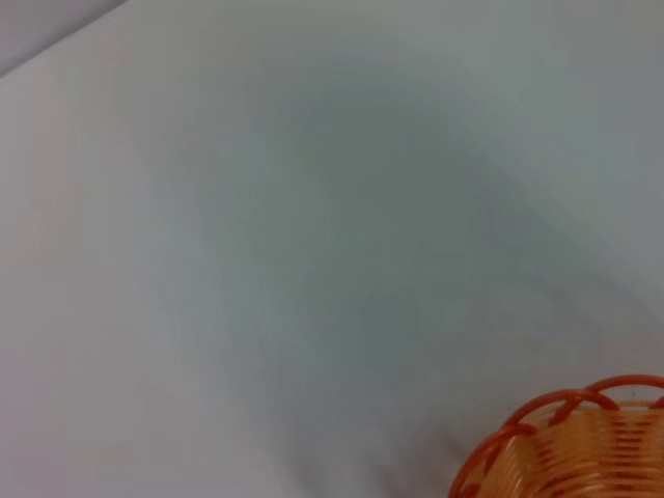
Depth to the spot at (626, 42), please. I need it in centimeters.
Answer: 31.6
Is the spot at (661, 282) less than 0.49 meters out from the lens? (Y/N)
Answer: Y
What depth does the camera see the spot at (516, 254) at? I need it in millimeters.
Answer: 262
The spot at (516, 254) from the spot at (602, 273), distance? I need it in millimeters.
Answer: 35
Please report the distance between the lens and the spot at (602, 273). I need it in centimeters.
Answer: 26.1
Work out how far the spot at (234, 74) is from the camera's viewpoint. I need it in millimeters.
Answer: 290
